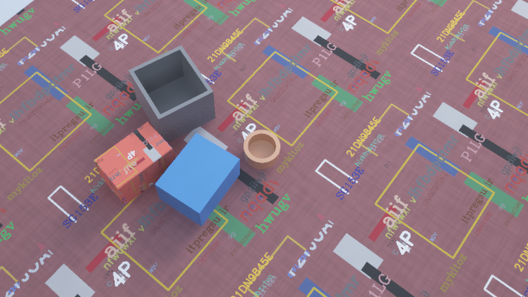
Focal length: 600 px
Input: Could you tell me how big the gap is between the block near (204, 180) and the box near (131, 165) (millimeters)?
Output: 7mm
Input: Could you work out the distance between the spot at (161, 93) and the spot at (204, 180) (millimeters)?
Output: 138mm
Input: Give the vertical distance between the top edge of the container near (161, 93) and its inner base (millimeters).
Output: 52mm
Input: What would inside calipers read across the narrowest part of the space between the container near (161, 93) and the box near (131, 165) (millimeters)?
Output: 7mm
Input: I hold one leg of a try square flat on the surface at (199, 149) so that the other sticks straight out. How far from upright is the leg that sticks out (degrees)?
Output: 0°
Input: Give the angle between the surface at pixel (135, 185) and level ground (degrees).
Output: 90°
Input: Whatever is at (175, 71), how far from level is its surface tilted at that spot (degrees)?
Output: 90°
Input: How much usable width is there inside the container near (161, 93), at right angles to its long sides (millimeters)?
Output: 56mm
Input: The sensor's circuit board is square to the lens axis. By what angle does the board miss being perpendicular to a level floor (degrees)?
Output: 63°
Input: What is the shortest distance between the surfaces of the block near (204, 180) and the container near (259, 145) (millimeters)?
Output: 14mm
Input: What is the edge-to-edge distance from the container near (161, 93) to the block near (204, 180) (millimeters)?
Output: 24mm
